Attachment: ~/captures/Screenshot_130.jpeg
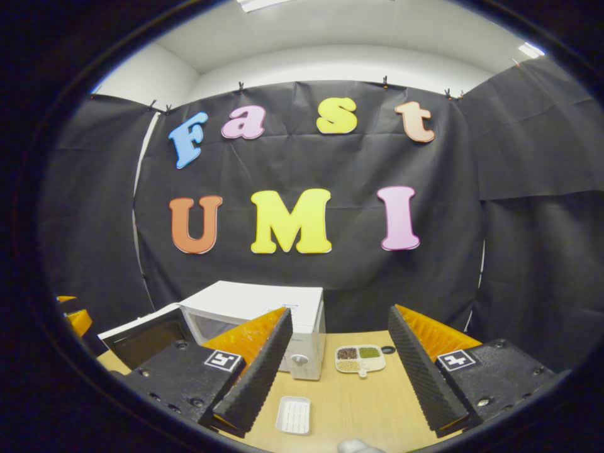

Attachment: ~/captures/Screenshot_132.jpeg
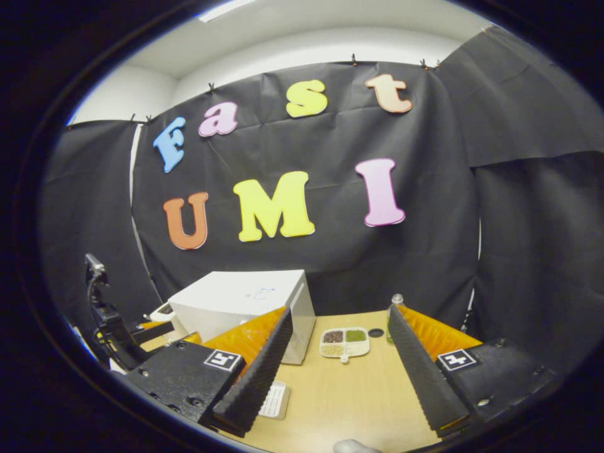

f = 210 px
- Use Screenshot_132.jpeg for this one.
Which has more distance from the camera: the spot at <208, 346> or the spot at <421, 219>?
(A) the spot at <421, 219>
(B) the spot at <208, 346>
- A
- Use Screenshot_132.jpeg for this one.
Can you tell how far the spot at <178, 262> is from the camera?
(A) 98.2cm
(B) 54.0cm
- A
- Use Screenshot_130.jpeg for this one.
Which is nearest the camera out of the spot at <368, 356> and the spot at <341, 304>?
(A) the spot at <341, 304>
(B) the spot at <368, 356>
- B
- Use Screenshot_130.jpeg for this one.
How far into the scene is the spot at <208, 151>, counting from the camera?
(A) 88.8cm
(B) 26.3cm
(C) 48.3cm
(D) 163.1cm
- A
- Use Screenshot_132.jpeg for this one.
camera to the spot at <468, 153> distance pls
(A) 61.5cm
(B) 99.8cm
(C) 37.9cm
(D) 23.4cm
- A
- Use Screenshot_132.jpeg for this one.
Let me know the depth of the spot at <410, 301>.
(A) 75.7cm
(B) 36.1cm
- A
